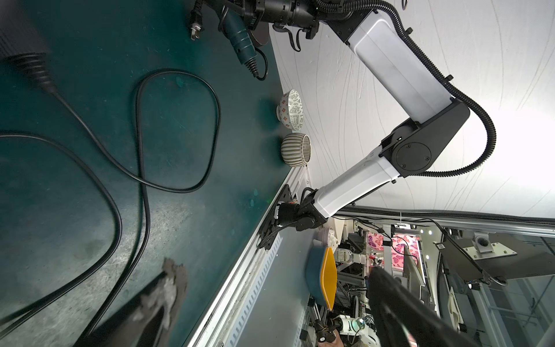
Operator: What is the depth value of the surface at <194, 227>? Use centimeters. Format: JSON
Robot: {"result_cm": 32.7}
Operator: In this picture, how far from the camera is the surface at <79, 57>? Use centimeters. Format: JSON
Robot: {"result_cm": 20.6}
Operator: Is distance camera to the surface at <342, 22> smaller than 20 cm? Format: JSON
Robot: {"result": false}
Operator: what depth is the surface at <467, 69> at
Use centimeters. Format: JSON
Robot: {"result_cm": 49.3}
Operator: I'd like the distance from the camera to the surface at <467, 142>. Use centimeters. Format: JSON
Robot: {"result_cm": 56.9}
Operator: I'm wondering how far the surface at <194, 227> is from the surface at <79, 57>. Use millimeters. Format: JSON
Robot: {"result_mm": 248}
